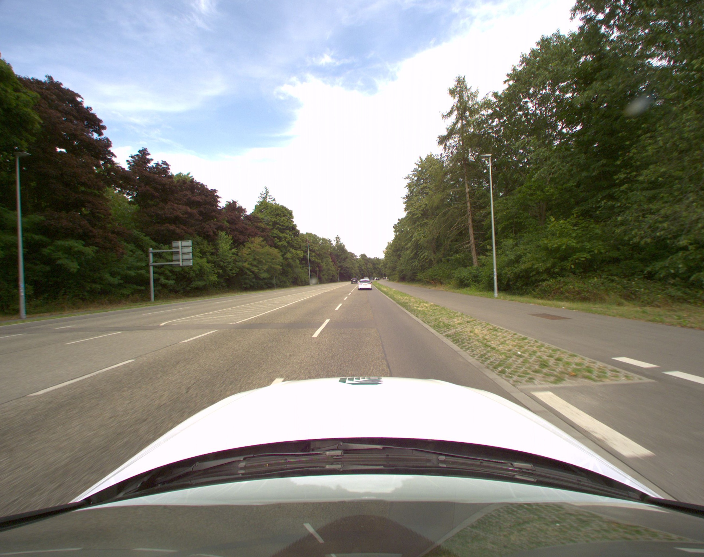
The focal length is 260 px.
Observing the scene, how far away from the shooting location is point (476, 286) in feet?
72.8

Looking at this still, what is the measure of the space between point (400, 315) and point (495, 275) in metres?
8.44

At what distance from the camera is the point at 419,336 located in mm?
7031

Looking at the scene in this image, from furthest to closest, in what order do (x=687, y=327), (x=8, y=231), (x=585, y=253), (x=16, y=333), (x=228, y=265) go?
(x=228, y=265) > (x=8, y=231) > (x=585, y=253) > (x=16, y=333) > (x=687, y=327)

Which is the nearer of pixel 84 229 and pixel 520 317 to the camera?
pixel 520 317

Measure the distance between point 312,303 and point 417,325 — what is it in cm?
906

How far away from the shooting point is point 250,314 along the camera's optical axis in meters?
11.7

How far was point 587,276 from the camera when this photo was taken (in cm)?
1243

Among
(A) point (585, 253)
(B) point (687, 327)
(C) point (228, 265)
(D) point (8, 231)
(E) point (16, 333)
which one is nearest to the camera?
(B) point (687, 327)

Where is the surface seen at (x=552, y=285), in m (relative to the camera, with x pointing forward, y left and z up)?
(12.67, -9.41, -0.41)

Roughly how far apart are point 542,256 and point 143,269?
3039 cm

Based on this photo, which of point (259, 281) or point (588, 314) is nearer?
point (588, 314)

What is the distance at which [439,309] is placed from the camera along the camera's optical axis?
39.8 ft

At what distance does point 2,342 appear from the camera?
7.31 meters

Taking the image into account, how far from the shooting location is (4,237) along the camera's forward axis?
1395 centimetres

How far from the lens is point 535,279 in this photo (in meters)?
13.9

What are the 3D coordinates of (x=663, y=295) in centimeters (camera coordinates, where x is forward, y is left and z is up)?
(871, -1015, -60)

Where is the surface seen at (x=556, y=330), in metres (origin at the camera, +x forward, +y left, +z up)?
(6.82, -5.18, -1.36)

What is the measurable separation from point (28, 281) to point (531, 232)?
3225 centimetres

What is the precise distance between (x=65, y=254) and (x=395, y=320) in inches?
830

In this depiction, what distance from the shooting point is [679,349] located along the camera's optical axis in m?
4.84

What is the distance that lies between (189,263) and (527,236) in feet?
85.4
